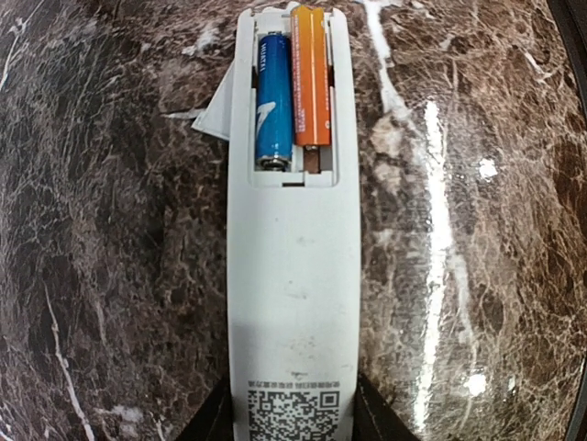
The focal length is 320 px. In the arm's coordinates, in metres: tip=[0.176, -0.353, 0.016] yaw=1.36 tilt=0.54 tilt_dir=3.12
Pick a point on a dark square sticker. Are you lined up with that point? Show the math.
Dark square sticker: at (293, 410)
Going straight down, the gripper lands at: (293, 388)
Offset right in the picture ≈ 0.002 m
Offset up in the picture ≈ -0.001 m
Picture right, in the arm's axes = (cos(yaw), sin(yaw)) = (cos(1.36), sin(1.36)) = (0.209, 0.978)
Picture up, in the arm's axes = (-sin(yaw), cos(yaw)) = (-0.978, 0.209)
Move = offset right · picture right + offset up · picture up = 0.002 · (0.209, 0.978) + (-0.001) · (-0.978, 0.209) = (0.001, 0.002) m
Goal = tip + move = (0.176, -0.353) + (0.001, 0.002) = (0.177, -0.351) m
Distance to move = √(0.001² + 0.002²) = 0.002 m
Lined up (within 0.02 m)? 0.002 < 0.02, so yes
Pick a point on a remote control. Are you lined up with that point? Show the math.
Remote control: at (293, 277)
Going straight down, the gripper lands at: (293, 388)
Offset right in the picture ≈ 0.003 m
Offset up in the picture ≈ 0.038 m
Picture right, in the arm's axes = (cos(yaw), sin(yaw)) = (cos(1.36), sin(1.36)) = (0.209, 0.978)
Picture up, in the arm's axes = (-sin(yaw), cos(yaw)) = (-0.978, 0.209)
Move = offset right · picture right + offset up · picture up = 0.003 · (0.209, 0.978) + 0.038 · (-0.978, 0.209) = (-0.037, 0.011) m
Goal = tip + move = (0.176, -0.353) + (-0.037, 0.011) = (0.139, -0.342) m
Distance to move = √((-0.037)² + 0.011²) = 0.039 m
Lined up (within 0.02 m)? 0.039 ≥ 0.02, so no
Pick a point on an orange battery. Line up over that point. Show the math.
Orange battery: at (311, 77)
Going straight down, the gripper lands at: (293, 388)
Offset right in the picture ≈ 0.010 m
Offset up in the picture ≈ 0.092 m
Picture right, in the arm's axes = (cos(yaw), sin(yaw)) = (cos(1.36), sin(1.36)) = (0.209, 0.978)
Picture up, in the arm's axes = (-sin(yaw), cos(yaw)) = (-0.978, 0.209)
Move = offset right · picture right + offset up · picture up = 0.010 · (0.209, 0.978) + 0.092 · (-0.978, 0.209) = (-0.088, 0.029) m
Goal = tip + move = (0.176, -0.353) + (-0.088, 0.029) = (0.088, -0.324) m
Distance to move = √((-0.088)² + 0.029²) = 0.093 m
Lined up before the move (within 0.02 m)? 0.093 ≥ 0.02, so no
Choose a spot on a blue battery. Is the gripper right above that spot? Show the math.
Blue battery: at (273, 102)
Going straight down, the gripper lands at: (293, 388)
Offset right in the picture ≈ -0.001 m
Offset up in the picture ≈ 0.086 m
Picture right, in the arm's axes = (cos(yaw), sin(yaw)) = (cos(1.36), sin(1.36)) = (0.209, 0.978)
Picture up, in the arm's axes = (-sin(yaw), cos(yaw)) = (-0.978, 0.209)
Move = offset right · picture right + offset up · picture up = -0.001 · (0.209, 0.978) + 0.086 · (-0.978, 0.209) = (-0.084, 0.017) m
Goal = tip + move = (0.176, -0.353) + (-0.084, 0.017) = (0.092, -0.336) m
Distance to move = √((-0.084)² + 0.017²) = 0.086 m
Lined up (within 0.02 m)? 0.086 ≥ 0.02, so no
